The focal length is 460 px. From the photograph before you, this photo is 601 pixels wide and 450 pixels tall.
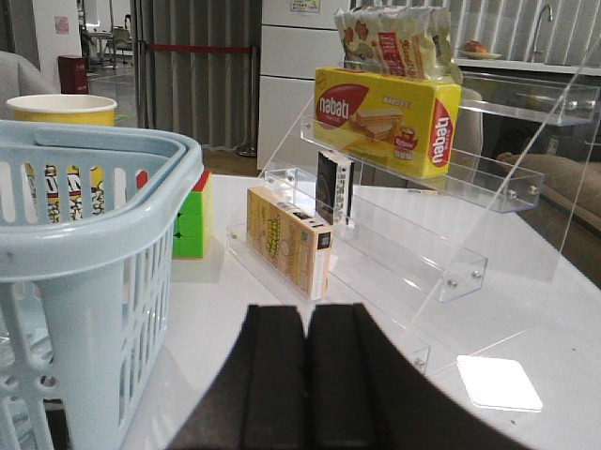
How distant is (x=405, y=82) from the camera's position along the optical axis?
459 millimetres

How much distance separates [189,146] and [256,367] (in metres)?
0.300

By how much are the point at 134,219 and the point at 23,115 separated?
0.390 meters

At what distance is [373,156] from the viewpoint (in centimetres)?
51.6

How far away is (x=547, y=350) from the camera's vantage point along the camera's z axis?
0.459 meters

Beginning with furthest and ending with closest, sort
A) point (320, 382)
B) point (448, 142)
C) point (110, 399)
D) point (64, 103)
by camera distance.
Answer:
point (64, 103)
point (448, 142)
point (110, 399)
point (320, 382)

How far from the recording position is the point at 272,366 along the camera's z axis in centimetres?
8.9

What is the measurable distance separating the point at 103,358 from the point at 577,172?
1.386 ft

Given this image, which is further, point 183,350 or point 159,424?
point 183,350

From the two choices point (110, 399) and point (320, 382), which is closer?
point (320, 382)

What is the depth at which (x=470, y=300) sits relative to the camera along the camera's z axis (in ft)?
1.758

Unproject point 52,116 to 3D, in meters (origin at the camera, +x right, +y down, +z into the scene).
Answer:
(-0.269, -0.107, 0.512)

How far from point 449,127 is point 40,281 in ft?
1.255

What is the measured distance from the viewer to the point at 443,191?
45.3 centimetres

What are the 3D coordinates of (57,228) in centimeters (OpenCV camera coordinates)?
(-10.4, 0.6, 20.2)

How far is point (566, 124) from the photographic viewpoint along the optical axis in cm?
39.1

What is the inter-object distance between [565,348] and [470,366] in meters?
0.114

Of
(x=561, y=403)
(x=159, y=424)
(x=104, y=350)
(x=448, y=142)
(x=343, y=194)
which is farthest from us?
(x=343, y=194)

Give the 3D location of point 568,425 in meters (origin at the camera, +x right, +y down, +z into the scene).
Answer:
(0.214, 0.167, 0.367)

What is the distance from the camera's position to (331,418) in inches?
3.02

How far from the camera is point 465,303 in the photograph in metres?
0.531

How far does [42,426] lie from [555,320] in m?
0.493

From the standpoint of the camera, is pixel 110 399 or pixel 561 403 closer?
pixel 110 399
